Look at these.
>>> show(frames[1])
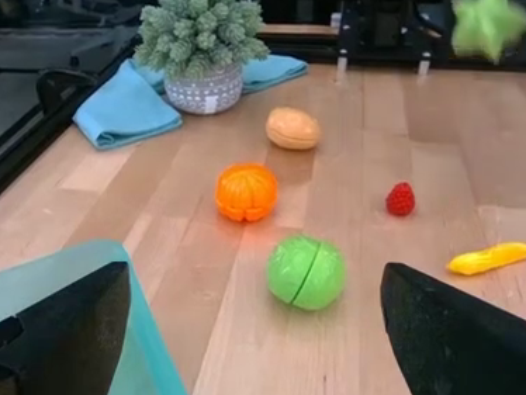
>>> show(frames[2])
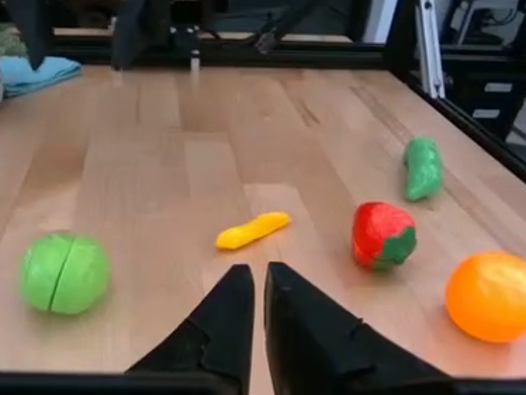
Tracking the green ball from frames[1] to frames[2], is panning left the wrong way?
No.

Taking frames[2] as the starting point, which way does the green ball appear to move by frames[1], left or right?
Right.

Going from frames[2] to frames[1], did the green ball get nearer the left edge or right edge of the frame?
Right edge.

